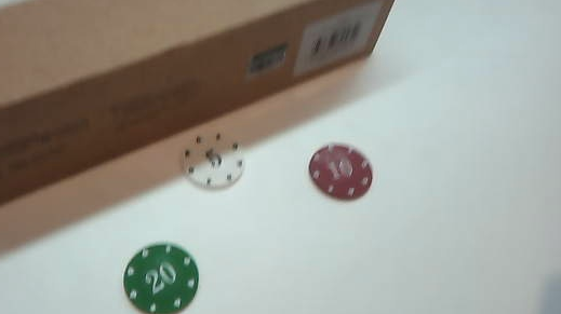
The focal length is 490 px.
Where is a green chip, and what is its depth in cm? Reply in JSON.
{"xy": [162, 274], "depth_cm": 25.4}
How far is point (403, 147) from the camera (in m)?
0.314
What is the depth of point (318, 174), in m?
0.295
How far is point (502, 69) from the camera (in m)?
0.358
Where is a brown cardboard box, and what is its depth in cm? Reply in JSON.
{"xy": [5, 100], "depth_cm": 21.9}
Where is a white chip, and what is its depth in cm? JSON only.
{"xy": [212, 160], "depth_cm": 29.4}
